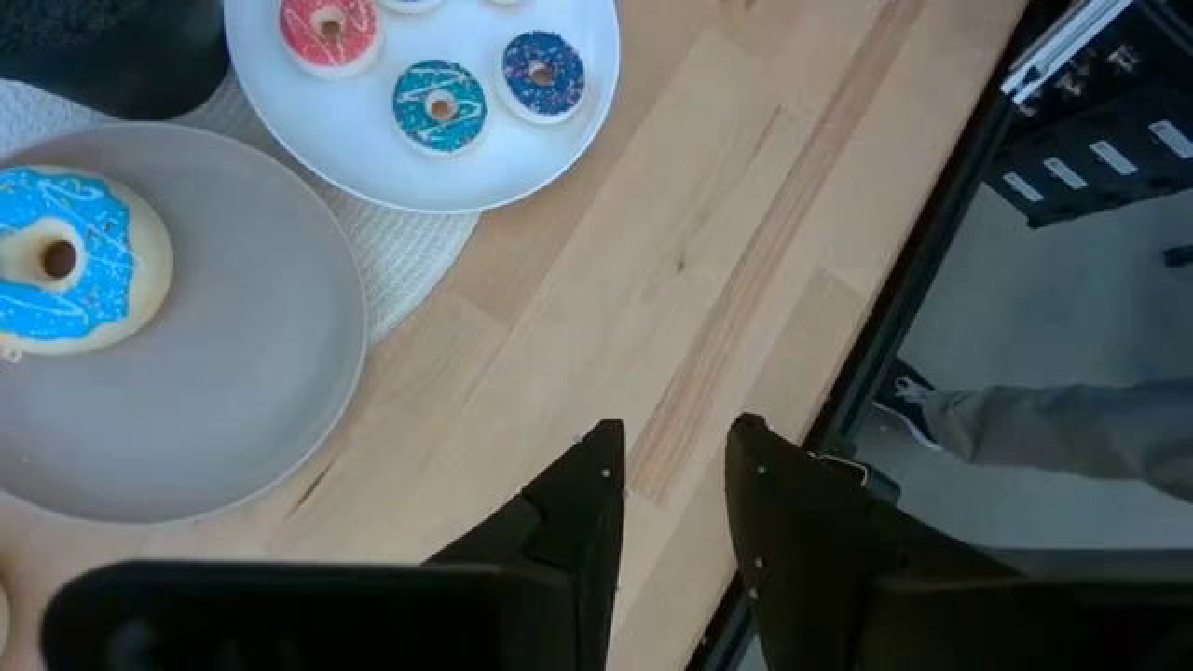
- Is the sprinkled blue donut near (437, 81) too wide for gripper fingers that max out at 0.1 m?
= Nope.
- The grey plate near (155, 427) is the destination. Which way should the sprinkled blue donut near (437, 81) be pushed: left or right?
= left
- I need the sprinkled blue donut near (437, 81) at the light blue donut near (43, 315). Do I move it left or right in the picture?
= left
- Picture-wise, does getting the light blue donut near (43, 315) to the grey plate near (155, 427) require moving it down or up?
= down
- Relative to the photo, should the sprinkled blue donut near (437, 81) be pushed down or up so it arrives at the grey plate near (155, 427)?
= down
